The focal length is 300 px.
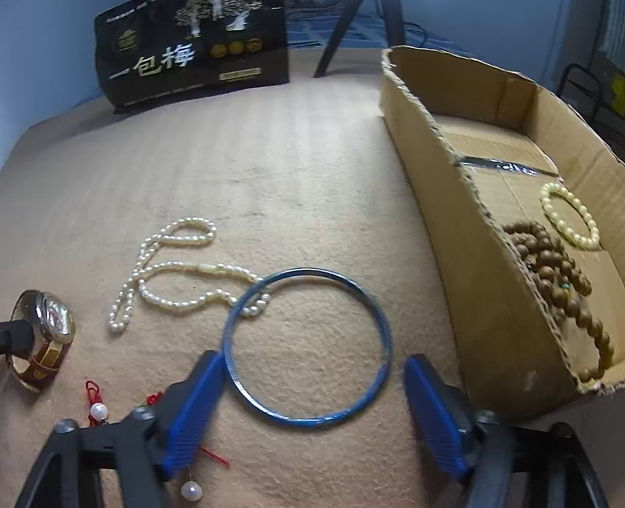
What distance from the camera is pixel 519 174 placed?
181mm

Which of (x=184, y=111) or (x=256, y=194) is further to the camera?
(x=184, y=111)

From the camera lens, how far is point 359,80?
0.305 m

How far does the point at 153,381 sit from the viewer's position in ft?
0.352

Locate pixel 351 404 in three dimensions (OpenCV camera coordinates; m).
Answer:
(0.015, 0.057, 0.102)

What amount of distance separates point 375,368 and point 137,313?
0.117m

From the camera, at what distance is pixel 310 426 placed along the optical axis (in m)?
0.097

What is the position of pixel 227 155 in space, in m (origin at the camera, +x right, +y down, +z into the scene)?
(-0.063, -0.074, 0.207)

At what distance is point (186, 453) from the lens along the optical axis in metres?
0.065

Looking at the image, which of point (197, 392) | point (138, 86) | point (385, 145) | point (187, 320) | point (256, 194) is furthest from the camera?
point (138, 86)

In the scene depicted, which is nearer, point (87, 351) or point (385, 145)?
point (87, 351)

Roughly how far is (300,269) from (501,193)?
146mm

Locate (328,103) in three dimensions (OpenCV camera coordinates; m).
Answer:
(0.015, -0.146, 0.259)

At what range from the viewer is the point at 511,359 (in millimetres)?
67

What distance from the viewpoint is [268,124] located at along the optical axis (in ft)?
0.766

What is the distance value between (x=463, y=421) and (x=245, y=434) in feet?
0.257

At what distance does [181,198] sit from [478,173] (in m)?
0.203

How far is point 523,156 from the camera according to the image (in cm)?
19.6

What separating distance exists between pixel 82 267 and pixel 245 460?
15.3cm

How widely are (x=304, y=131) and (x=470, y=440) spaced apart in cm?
22.6

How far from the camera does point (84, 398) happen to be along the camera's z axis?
99 millimetres

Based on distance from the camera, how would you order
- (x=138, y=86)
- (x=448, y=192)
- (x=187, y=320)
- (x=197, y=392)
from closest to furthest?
(x=197, y=392) < (x=448, y=192) < (x=187, y=320) < (x=138, y=86)

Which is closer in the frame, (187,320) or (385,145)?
(187,320)
